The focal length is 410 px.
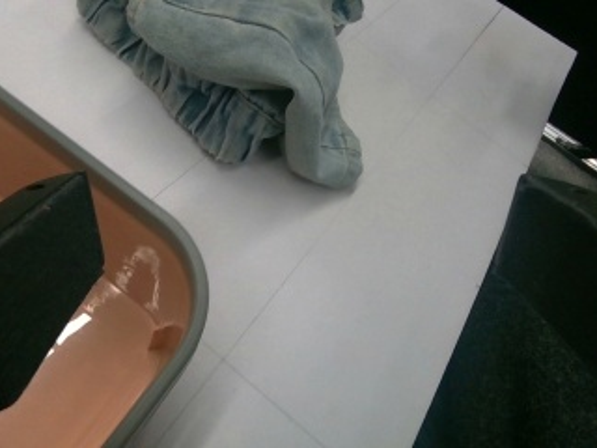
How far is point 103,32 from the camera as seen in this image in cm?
27.6

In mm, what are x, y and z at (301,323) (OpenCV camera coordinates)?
(1, 57, 231)

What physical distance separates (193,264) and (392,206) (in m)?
0.197

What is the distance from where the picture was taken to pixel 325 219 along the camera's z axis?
27.3 cm

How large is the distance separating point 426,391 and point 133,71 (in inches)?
11.13

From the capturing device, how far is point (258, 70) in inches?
8.12

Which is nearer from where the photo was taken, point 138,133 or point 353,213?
point 138,133

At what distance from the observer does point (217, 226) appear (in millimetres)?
244

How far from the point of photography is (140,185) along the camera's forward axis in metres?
0.240

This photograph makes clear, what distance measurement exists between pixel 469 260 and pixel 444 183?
0.066 m

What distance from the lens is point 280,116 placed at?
243 millimetres

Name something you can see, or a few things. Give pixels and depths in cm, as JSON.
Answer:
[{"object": "denim cloth", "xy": [250, 84], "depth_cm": 22.3}, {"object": "pink bin", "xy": [137, 271], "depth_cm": 17.5}]

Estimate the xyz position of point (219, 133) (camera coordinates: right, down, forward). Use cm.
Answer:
(-4.9, -5.6, 24.9)

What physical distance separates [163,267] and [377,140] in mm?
224

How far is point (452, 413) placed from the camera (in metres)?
0.237

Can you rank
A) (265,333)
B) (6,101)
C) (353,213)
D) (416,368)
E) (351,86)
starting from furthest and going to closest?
(351,86) → (353,213) → (416,368) → (265,333) → (6,101)

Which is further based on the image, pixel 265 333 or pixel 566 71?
pixel 566 71

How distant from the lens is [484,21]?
0.487 meters
